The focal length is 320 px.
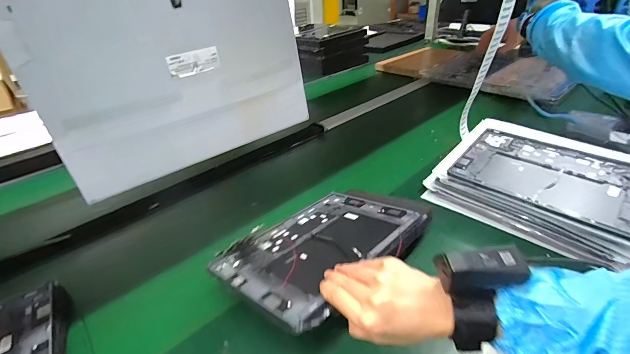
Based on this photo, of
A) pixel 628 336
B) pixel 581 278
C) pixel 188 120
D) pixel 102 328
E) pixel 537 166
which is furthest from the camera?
pixel 188 120

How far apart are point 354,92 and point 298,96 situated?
0.71 meters

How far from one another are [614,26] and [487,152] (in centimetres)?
33.1

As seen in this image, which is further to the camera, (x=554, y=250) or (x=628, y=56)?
(x=628, y=56)

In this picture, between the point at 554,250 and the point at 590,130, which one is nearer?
the point at 554,250

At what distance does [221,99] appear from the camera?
2.090 ft

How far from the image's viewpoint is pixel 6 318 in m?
0.40

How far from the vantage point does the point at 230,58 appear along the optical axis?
0.62 meters

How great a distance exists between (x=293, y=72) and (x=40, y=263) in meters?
0.56

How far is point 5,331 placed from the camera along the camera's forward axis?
0.38 m

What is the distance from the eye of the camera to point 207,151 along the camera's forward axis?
2.141 feet

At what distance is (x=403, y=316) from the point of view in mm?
279

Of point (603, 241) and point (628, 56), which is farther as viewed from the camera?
point (628, 56)

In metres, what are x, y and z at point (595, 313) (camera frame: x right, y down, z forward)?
(0.213, 0.104, 0.247)

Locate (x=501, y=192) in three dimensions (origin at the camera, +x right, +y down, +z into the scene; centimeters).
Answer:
(28.5, 2.4, 49.6)

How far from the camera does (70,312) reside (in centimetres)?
42.5

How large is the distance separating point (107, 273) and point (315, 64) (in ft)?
3.12

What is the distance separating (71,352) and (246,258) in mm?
223

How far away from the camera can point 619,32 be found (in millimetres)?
584

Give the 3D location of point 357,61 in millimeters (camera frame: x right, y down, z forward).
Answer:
(181, -489, 1371)

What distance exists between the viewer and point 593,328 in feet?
0.80

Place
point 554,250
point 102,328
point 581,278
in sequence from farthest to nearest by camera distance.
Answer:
point 554,250, point 102,328, point 581,278

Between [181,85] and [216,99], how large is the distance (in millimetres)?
67
